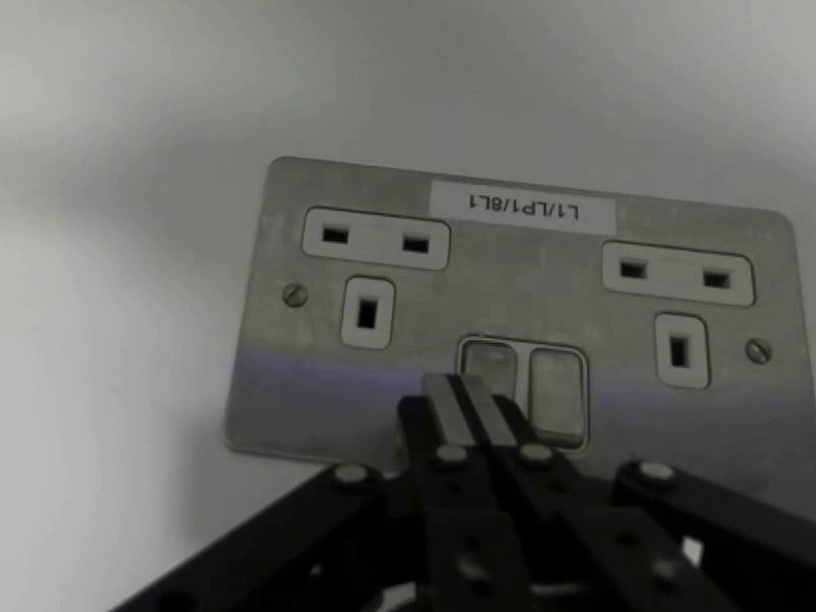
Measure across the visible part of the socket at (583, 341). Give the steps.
Physical size: about 14.6 cm
Endpoints: (244, 301), (811, 368)
Apparent size = sqrt((811 - 244)^2 + (368 - 301)^2) = 571 px
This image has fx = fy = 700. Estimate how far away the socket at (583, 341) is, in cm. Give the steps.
Depth = focal length * physical size / apparent size = 700 * 14.6 / 571 = 17.9 cm
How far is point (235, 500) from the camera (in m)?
0.169
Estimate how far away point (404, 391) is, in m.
0.177
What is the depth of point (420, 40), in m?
0.220
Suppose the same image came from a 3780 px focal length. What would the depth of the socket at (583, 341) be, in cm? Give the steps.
Depth = focal length * physical size / apparent size = 3780 * 14.6 / 571 = 96.7 cm
